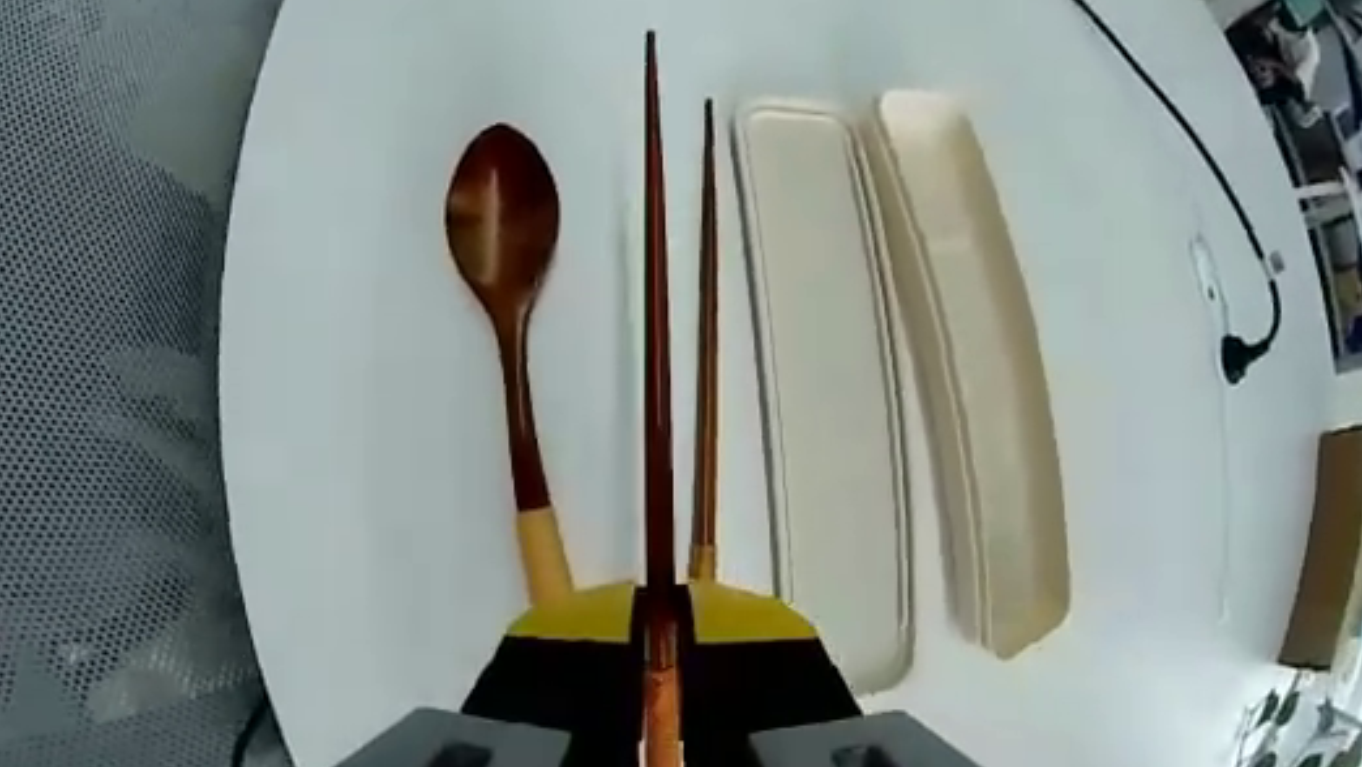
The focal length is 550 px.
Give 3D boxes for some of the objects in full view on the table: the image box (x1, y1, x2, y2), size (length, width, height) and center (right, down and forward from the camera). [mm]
- brown wooden spoon: [446, 125, 571, 605]; [159, 39, 18]; [-50, -8, 172] mm

